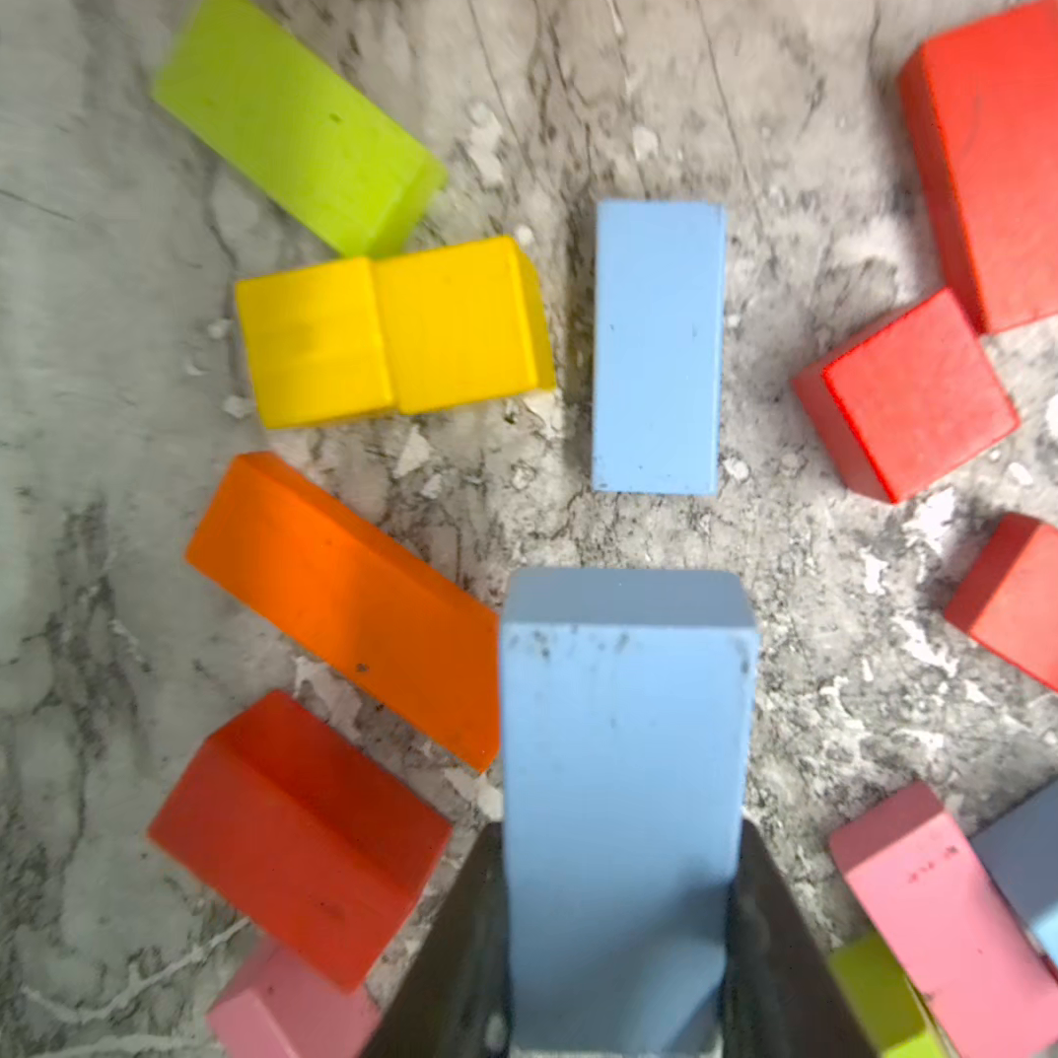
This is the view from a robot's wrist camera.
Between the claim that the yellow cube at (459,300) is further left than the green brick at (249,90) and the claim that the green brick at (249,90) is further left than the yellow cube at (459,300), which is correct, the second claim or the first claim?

The second claim.

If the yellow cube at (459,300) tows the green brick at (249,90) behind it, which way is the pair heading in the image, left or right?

Right.

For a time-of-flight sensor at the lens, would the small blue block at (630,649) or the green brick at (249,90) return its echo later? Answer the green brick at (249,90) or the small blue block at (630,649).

The green brick.

